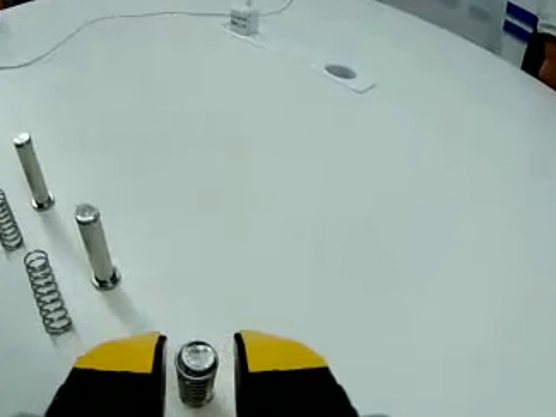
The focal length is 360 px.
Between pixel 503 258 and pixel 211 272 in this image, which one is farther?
pixel 503 258

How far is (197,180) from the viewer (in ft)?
0.85

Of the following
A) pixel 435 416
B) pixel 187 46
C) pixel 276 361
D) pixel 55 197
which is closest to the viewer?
pixel 276 361

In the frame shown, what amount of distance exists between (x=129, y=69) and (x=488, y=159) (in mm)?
427

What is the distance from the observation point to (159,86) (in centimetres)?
35.0

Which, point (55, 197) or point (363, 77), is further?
point (363, 77)

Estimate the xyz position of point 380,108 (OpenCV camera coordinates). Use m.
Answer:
(0.120, -0.109, 0.388)

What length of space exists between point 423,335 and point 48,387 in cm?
20.8

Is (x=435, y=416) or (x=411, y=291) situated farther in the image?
(x=411, y=291)

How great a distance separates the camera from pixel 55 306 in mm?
165

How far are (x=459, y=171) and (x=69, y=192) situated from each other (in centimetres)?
34.7

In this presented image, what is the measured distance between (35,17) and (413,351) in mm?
749

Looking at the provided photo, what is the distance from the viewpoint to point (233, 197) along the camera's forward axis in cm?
25.4

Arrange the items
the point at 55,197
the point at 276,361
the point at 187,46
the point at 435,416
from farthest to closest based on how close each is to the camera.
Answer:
the point at 187,46 > the point at 55,197 > the point at 435,416 > the point at 276,361

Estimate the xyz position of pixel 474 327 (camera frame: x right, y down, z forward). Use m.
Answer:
(0.135, 0.081, 0.208)

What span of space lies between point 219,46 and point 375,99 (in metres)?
0.22

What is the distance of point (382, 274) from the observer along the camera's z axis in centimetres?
22.9

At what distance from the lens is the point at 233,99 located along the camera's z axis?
0.35m

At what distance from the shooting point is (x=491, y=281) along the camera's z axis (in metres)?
0.24

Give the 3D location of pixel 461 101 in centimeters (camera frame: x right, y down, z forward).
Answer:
(26.9, -14.0, 45.5)

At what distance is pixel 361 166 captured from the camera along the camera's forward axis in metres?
0.30

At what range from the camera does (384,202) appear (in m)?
0.28

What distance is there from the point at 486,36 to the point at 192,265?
40.56 inches
